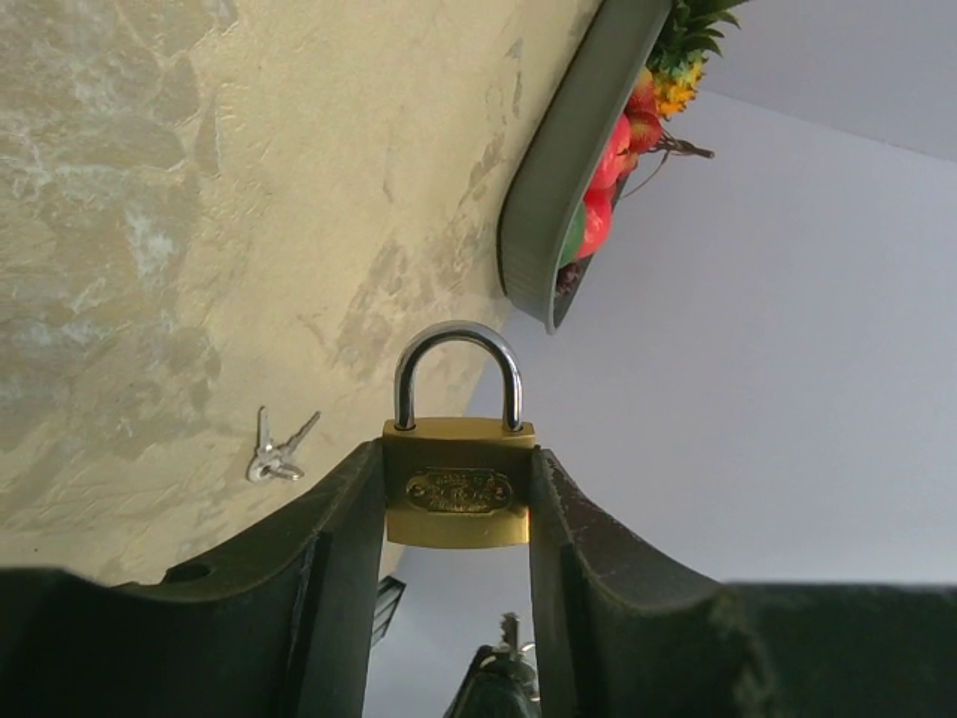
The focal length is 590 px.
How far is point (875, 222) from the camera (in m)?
0.69
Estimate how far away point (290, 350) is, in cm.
26.9
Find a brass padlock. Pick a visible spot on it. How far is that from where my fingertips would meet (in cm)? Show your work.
Where the fingertips would meet: at (455, 460), depth: about 14.8 cm
Brass padlock: at (456, 470), depth: about 14.1 cm
Ahead = object depth - fingertip depth = 14.1 - 14.8 = -0.7 cm
Right of the fingertips: about 0.1 cm
Down from the fingertips: about 0.1 cm
Straight-line distance = sqrt(ahead^2 + right^2 + down^2) = sqrt((-0.7)^2 + 0.1^2 + 0.1^2) = 0.7 cm
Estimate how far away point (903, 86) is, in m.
0.60
